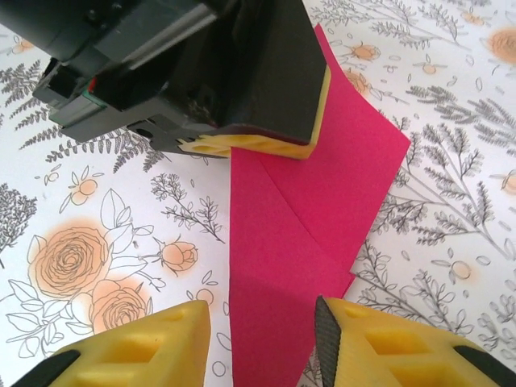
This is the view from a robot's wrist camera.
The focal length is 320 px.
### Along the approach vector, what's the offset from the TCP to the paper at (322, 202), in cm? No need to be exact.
8

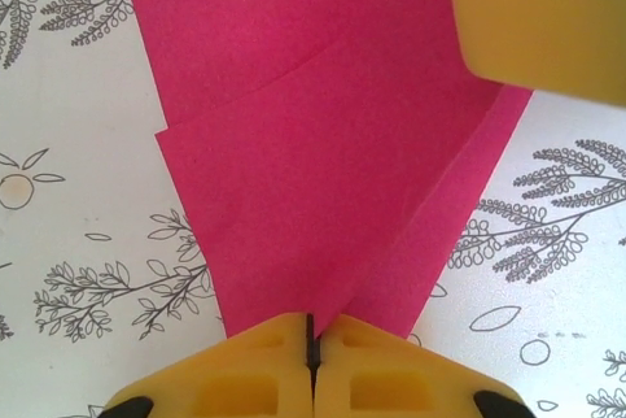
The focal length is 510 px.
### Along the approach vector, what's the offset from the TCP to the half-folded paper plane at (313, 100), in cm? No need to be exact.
3

